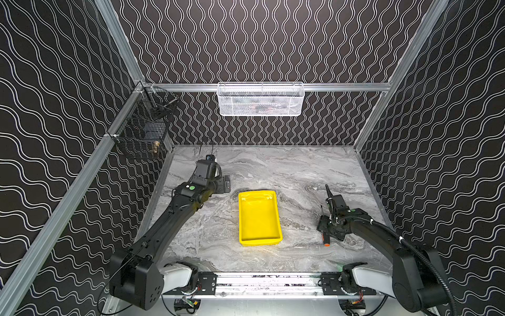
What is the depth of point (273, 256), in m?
0.83
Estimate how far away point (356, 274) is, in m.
0.64
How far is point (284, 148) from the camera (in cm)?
122.3
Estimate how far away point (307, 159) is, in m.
1.18
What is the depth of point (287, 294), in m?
0.75
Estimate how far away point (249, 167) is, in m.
1.13
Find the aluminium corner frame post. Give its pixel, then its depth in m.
(375, 117), 1.067 m
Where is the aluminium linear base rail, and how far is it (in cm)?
(228, 285), 76.8 cm
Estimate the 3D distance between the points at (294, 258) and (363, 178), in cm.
59.4
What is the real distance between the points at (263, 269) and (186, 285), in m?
0.30
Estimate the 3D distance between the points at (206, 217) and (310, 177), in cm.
59.0
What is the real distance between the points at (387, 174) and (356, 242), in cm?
38.9
